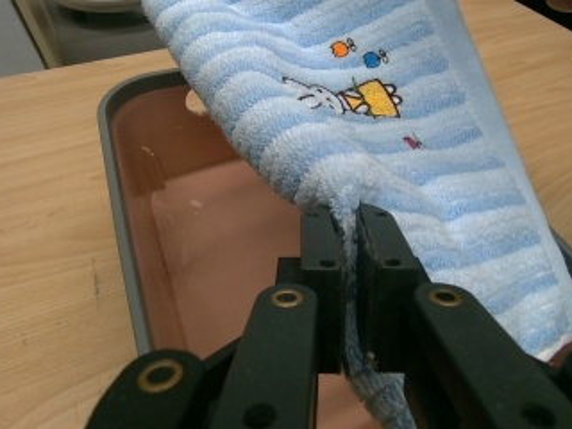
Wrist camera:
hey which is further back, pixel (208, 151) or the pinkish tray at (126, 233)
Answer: Pixel (208, 151).
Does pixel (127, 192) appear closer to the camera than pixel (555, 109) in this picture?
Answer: Yes.
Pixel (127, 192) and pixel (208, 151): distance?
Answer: 114 millimetres.
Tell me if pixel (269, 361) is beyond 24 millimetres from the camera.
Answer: Yes.
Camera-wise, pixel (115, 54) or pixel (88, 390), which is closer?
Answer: Pixel (88, 390).
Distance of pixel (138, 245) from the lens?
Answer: 190 millimetres.
